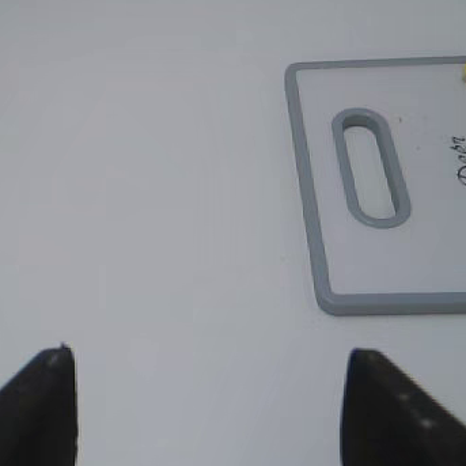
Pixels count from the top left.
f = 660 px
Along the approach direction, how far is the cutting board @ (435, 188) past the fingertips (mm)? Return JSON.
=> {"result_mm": 320}
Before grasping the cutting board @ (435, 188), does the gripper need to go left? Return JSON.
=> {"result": false}
